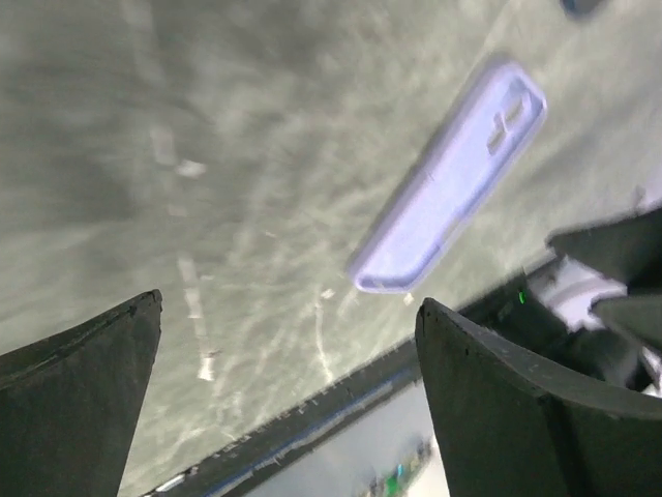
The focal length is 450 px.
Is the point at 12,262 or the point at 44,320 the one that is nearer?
the point at 12,262

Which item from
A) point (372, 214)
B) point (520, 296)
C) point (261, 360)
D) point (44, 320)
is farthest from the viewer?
point (520, 296)

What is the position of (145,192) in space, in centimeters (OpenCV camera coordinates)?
(-6.7, -2.0, 15.8)

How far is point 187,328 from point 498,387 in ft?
0.56

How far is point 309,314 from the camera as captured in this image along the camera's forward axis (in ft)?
0.94

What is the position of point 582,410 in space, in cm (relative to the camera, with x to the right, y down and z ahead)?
(3.4, 2.2, 6.2)

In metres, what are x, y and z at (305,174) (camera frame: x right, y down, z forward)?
(-0.012, -0.033, 0.203)

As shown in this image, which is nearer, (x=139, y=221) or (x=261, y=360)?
(x=139, y=221)

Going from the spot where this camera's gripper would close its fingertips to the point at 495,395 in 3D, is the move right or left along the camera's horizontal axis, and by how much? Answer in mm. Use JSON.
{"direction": "right", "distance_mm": 47}

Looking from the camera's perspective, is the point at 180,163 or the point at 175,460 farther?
the point at 175,460

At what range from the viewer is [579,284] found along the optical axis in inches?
26.55

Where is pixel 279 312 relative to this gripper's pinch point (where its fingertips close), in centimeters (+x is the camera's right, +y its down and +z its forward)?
(-1.6, 1.9, 11.5)

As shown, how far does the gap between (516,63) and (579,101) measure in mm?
111

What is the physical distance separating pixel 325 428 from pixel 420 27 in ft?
1.20

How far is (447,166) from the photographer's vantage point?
267 millimetres

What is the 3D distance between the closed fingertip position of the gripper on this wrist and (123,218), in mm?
69

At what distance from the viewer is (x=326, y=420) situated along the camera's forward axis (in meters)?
0.43

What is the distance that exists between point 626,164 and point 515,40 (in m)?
0.34

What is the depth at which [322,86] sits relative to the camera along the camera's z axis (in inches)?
6.99

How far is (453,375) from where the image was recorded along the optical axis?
0.11m

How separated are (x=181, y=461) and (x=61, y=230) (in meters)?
0.23

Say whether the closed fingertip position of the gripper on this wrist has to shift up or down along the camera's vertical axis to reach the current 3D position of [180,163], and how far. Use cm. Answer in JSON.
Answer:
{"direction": "up", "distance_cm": 4.9}

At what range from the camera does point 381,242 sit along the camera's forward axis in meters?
0.28

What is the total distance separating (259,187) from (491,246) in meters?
0.28

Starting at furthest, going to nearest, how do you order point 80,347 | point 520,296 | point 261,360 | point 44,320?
point 520,296 > point 261,360 > point 44,320 > point 80,347

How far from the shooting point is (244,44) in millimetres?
146

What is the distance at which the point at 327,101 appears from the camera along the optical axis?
0.18 metres
